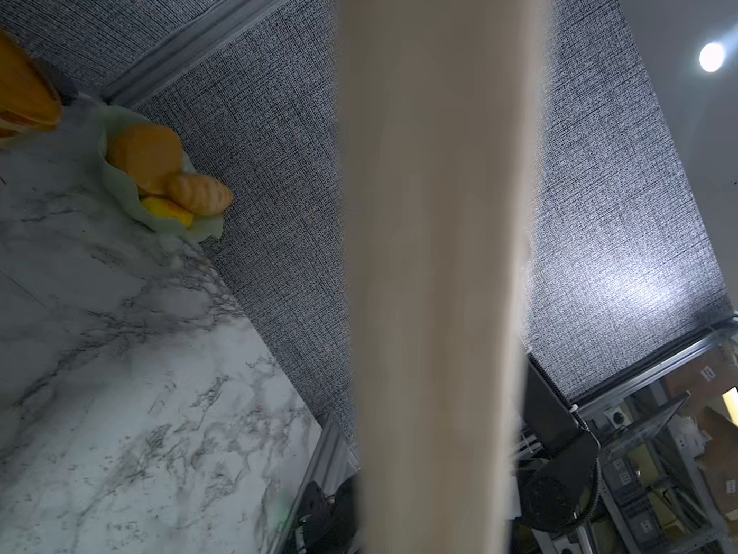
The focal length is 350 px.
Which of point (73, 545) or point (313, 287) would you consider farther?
point (313, 287)

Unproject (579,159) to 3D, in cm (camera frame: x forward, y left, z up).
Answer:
(68.0, -42.7, 22.1)

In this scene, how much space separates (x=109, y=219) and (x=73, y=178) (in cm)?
5.3

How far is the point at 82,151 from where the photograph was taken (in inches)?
20.20

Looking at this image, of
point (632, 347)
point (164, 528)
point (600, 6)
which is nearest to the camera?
point (164, 528)

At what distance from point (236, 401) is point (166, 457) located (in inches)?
5.45

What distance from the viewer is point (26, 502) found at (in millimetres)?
286

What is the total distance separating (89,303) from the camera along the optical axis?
1.353 feet

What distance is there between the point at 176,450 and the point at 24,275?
21.2 cm

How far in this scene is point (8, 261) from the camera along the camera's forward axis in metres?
0.366

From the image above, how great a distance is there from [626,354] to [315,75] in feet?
2.860

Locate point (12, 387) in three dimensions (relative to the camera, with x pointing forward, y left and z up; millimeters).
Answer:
(317, 281, -83)

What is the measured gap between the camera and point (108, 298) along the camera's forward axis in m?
0.435

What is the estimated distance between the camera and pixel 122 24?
655mm

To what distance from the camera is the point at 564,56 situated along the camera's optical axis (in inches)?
25.88

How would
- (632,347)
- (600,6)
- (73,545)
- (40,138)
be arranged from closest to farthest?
1. (73,545)
2. (40,138)
3. (600,6)
4. (632,347)

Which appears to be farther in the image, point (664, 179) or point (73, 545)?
point (664, 179)

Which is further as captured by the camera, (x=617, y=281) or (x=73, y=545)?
(x=617, y=281)

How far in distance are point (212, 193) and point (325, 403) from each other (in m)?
0.444

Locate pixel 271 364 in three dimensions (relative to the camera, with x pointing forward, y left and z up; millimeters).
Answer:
(654, 168, -149)

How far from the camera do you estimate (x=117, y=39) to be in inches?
26.51

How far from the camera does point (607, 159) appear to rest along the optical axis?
0.675 metres

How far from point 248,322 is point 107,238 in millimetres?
236
